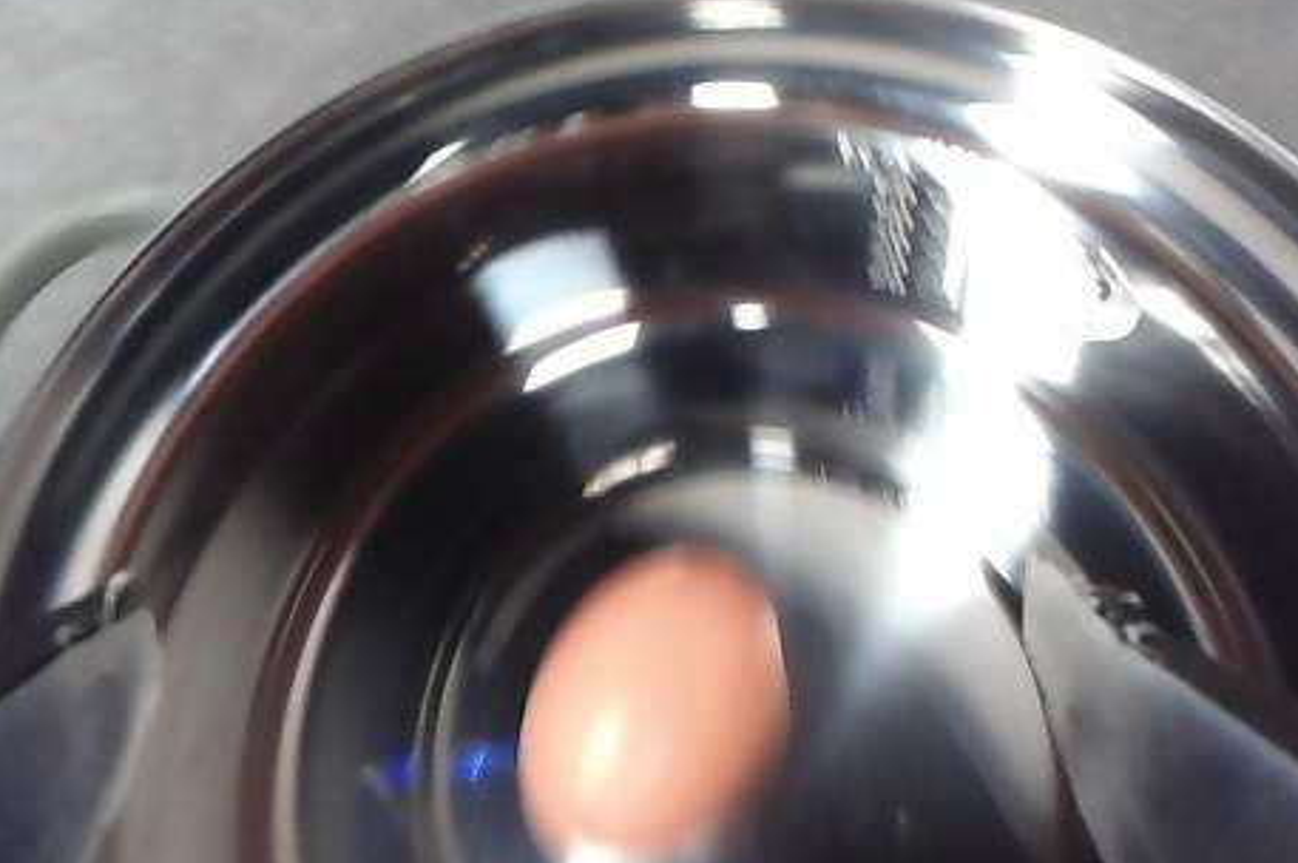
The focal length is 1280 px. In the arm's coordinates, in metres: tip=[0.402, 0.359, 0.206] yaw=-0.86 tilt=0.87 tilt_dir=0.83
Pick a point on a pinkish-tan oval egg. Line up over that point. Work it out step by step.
Pinkish-tan oval egg: pixel (654, 699)
Spot straight below the gripper: (678, 788)
Error right in the picture ≈ -0.004 m
Error up in the picture ≈ 0.014 m
Picture right, in the arm's axes = (cos(yaw), sin(yaw)) = (cos(-0.86), sin(-0.86)) = (0.652, -0.758)
Picture up, in the arm's axes = (-sin(yaw), cos(yaw)) = (0.758, 0.652)
Move = error right × picture right + error up × picture up = -0.004 × (0.652, -0.758) + 0.014 × (0.758, 0.652) = (0.008, 0.012) m
New position = tip + move = (0.402, 0.359) + (0.008, 0.012) = (0.410, 0.371) m
Distance to move = √(0.008² + 0.012²) = 0.014 m
Lined up before moving (within 0.02 m)? 0.014 < 0.02, so yes
